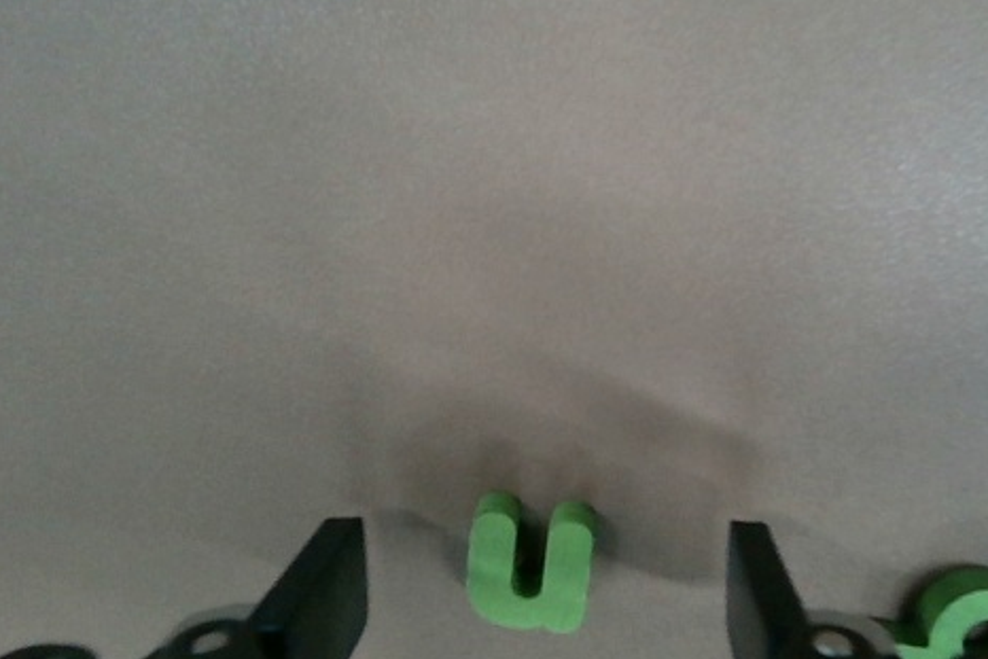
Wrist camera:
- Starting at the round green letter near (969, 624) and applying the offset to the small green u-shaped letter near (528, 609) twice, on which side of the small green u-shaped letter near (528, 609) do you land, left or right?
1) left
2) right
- 1
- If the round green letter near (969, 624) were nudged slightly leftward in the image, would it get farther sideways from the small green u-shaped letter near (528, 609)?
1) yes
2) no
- 2
